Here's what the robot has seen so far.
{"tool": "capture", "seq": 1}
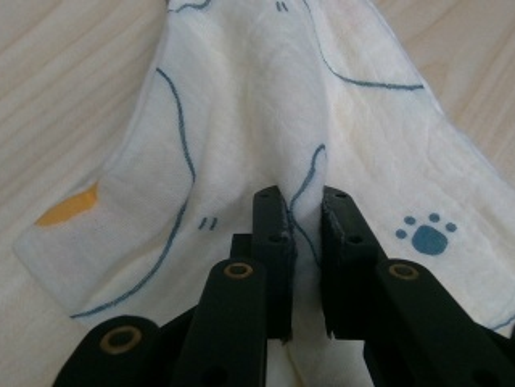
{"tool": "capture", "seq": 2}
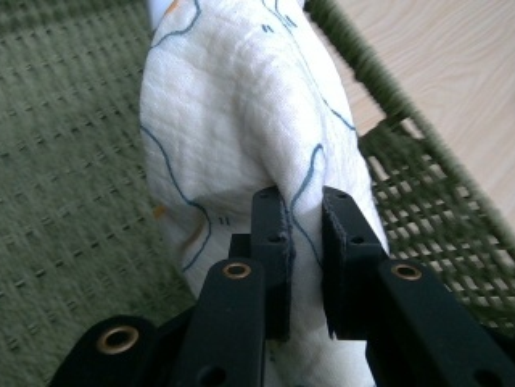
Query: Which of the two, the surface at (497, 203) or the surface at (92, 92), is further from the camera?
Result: surface at (497, 203)
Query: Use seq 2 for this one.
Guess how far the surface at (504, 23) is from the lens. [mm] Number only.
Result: 476
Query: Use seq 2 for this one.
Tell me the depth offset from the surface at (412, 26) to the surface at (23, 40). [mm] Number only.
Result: -154
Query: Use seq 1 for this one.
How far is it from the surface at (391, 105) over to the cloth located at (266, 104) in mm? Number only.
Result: 37
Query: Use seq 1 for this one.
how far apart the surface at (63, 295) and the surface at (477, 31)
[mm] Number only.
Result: 180
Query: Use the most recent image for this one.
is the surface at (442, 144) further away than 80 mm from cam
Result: yep
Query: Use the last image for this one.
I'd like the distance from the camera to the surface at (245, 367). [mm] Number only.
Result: 48
